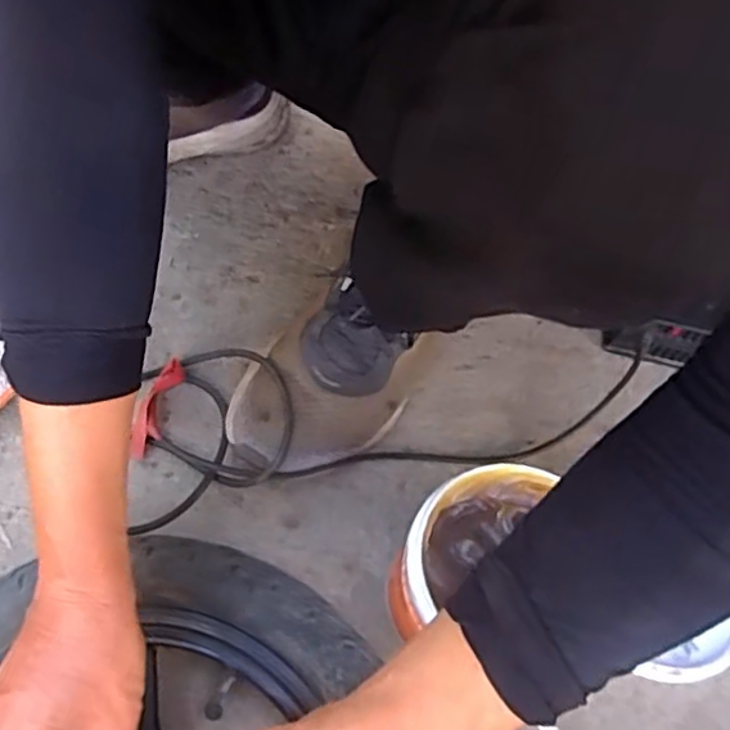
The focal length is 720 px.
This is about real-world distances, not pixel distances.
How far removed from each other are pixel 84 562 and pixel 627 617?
0.225m

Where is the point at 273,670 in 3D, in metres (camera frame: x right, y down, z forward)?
(-0.059, 0.187, 0.440)

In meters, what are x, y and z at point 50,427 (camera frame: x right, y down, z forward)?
(-0.146, 0.029, 0.313)

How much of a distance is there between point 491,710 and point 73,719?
17.8 cm

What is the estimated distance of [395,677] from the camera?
1.062ft

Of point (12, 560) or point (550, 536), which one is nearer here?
point (550, 536)

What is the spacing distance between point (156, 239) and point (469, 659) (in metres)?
0.237

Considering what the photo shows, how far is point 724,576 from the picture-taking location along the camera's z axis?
0.288 metres

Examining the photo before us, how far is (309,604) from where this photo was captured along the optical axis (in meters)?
0.450

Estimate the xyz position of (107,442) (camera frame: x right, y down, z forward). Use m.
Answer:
(-0.124, 0.038, 0.329)

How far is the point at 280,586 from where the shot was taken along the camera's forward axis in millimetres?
450

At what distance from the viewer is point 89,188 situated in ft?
0.998

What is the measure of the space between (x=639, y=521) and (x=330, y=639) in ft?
0.724

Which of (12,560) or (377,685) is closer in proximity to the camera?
(377,685)

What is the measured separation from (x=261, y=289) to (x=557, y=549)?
0.372m

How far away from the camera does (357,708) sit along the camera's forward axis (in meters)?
0.320

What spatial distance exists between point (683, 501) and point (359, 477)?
0.287 m

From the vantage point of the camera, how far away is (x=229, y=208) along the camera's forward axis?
644 mm

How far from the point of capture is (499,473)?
45.6 centimetres

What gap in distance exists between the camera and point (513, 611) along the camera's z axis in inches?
12.19
